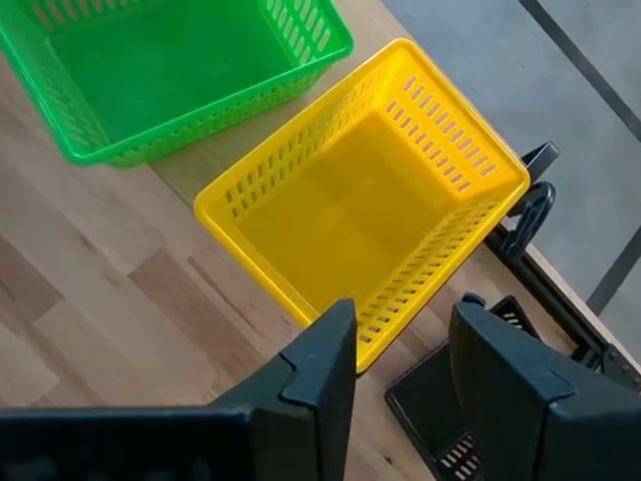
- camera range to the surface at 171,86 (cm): 28.1
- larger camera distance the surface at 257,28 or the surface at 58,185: surface at 58,185
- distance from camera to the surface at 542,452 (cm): 5.9
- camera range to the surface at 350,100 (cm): 25.5
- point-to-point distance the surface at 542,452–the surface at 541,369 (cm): 1.2
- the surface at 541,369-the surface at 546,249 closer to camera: surface at 541,369
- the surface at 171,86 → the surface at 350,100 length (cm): 11.5
